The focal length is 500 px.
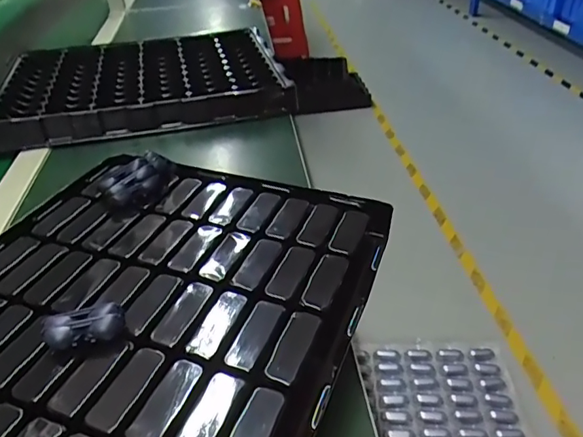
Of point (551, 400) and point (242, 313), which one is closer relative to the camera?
point (242, 313)

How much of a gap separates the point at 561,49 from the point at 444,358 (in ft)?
6.277

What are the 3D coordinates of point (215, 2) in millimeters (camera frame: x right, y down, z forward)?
(-271, -769, 1783)

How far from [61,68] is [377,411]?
2.898 feet

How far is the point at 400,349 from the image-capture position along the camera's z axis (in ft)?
3.703

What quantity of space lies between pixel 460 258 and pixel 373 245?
3.815ft

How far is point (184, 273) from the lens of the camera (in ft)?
1.399

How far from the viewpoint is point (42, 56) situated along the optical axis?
919 millimetres

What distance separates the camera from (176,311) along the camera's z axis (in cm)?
39.4

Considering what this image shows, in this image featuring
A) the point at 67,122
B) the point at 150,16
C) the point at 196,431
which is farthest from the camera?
the point at 150,16

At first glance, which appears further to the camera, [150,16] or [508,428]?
[150,16]

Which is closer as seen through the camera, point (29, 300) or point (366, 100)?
point (29, 300)

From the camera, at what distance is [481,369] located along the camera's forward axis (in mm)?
1079

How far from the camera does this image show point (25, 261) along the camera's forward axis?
446mm

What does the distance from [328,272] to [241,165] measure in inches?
15.09

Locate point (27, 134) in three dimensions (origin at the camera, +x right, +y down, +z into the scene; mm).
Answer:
(-369, -117, 697)

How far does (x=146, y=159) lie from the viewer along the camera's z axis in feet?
1.756

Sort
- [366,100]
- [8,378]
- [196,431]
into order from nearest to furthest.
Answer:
[196,431] < [8,378] < [366,100]

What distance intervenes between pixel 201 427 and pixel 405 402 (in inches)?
31.44

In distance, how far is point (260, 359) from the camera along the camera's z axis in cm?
35.3

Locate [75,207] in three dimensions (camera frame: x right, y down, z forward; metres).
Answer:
(-0.222, -0.011, 0.513)

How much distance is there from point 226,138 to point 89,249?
0.342 metres

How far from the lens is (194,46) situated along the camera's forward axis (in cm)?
98.7
